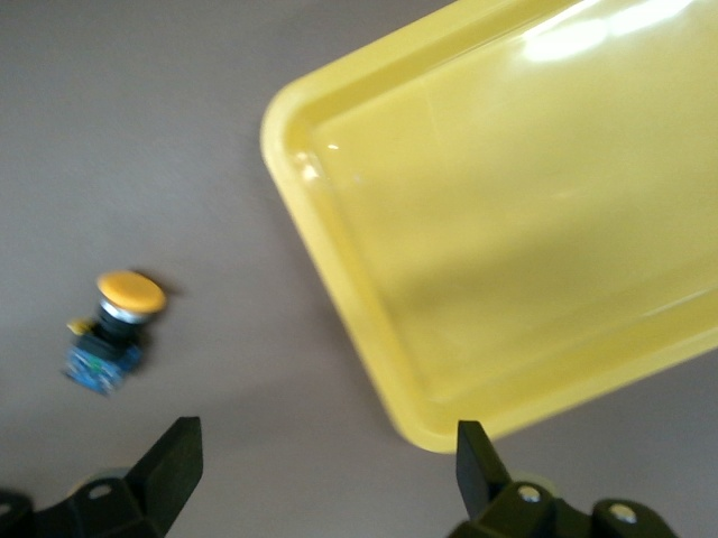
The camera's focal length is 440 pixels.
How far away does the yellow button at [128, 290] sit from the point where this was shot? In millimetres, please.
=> 284 millimetres or so.
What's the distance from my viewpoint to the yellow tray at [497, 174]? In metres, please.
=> Somewhere near 0.289 metres.
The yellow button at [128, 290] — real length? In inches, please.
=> 1.8 inches, roughly.
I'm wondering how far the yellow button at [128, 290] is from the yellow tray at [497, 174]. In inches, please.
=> Somewhere around 10.1 inches.
